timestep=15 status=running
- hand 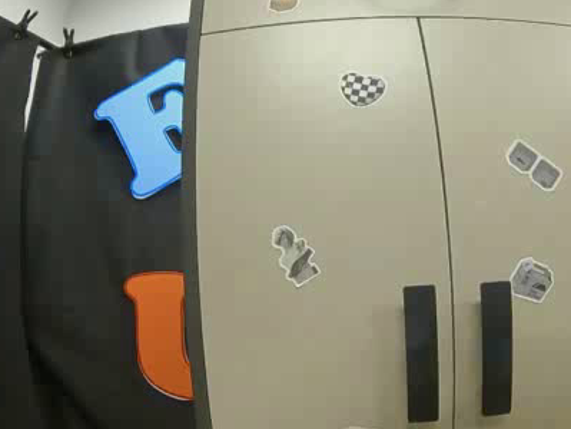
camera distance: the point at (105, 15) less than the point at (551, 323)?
no
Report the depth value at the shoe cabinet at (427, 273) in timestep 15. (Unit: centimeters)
41 centimetres
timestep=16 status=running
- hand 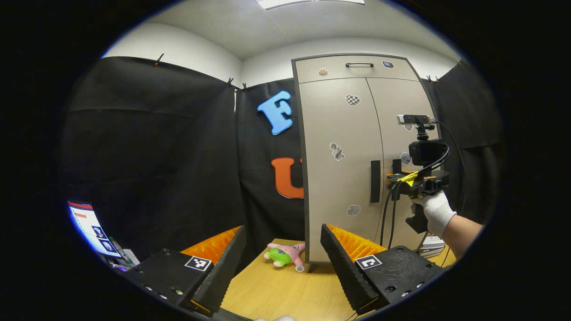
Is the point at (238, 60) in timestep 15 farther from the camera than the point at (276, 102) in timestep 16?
no
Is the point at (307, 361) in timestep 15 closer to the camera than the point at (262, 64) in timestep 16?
yes
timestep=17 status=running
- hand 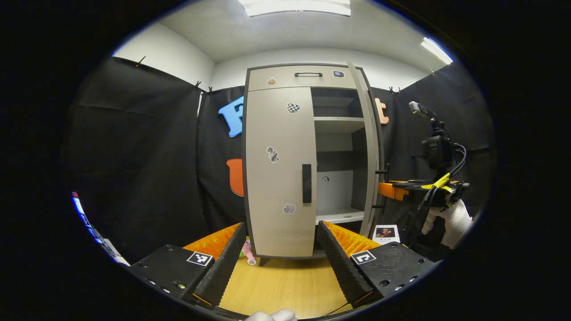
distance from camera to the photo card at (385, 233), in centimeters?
55 centimetres
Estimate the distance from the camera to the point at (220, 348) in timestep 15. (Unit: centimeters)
42 centimetres
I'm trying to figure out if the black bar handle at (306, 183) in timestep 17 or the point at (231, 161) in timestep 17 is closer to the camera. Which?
the black bar handle at (306, 183) in timestep 17
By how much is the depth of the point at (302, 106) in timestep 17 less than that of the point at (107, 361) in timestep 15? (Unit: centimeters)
39 centimetres
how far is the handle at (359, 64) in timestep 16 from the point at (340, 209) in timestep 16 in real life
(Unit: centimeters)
60 centimetres
